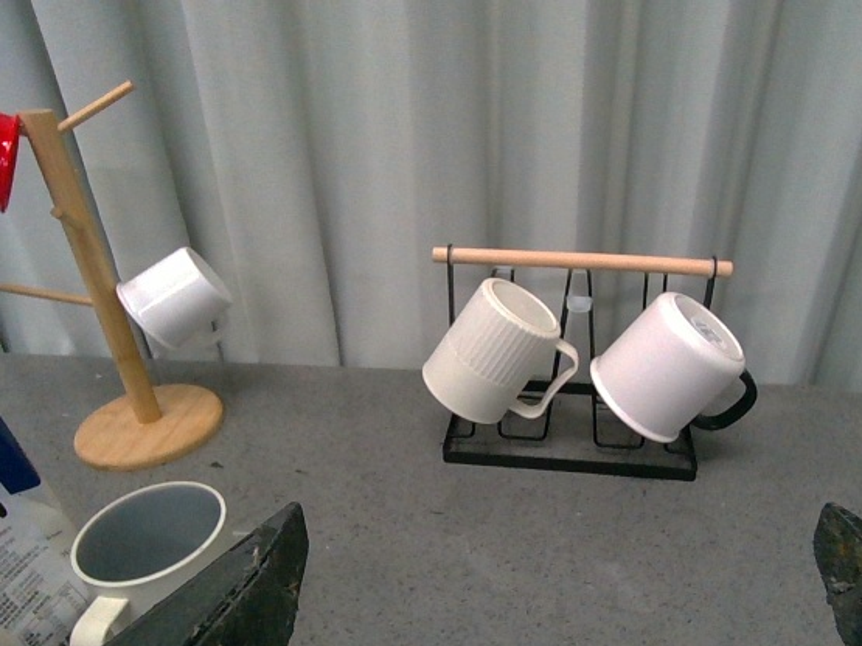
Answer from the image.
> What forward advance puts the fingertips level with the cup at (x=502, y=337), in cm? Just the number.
35.0
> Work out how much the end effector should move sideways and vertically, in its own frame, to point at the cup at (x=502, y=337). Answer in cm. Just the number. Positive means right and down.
(-0.6, 13.9)
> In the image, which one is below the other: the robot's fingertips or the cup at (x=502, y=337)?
the robot's fingertips
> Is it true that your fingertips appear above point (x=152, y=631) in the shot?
yes
